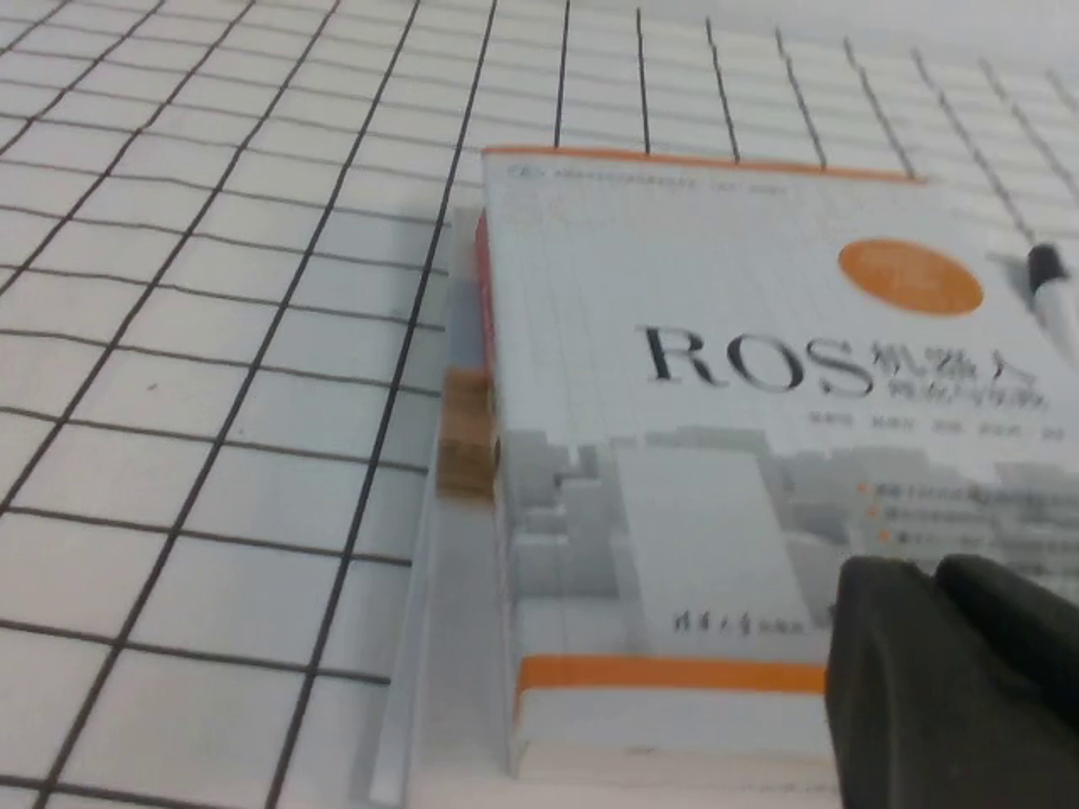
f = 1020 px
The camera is 21.8 cm above the table.
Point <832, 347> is 4.4 cm above the table.
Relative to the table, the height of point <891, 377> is 4.4 cm.
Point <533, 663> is 4.4 cm above the table.
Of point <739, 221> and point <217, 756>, point <739, 221> is higher.
